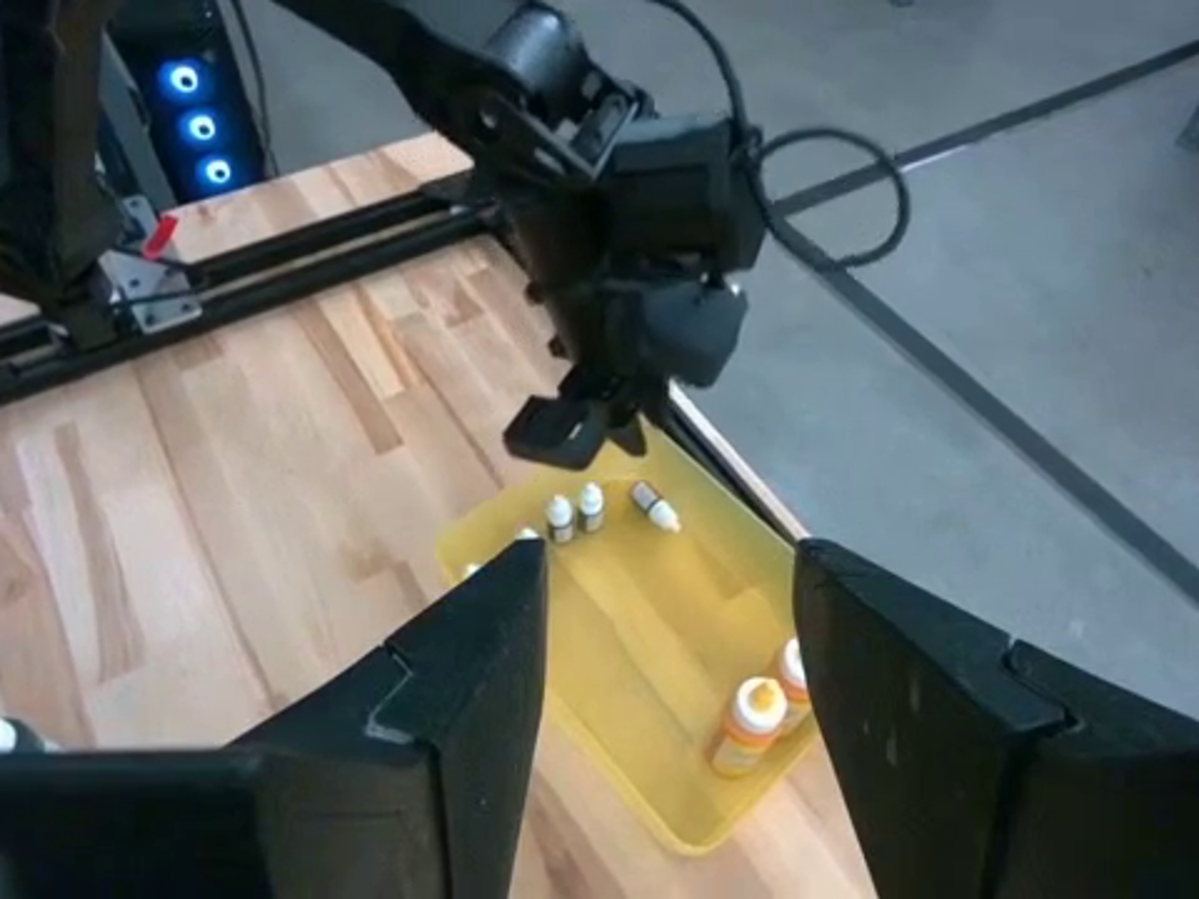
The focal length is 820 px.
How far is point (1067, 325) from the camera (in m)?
2.072
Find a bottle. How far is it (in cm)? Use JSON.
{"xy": [755, 712], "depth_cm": 44.1}
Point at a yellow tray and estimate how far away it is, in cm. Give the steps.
Location: (668, 600)
Edges: (552, 713), (765, 527)
Apparent size = √((765 − 552)² + (713 − 527)²) = 283 px
True size ≈ 19.4 cm
Distance from the camera = focal length × true size / apparent size = 820 × 19.4 / 283 = 56.2 cm
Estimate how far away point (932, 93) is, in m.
2.743
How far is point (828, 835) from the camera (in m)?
0.496
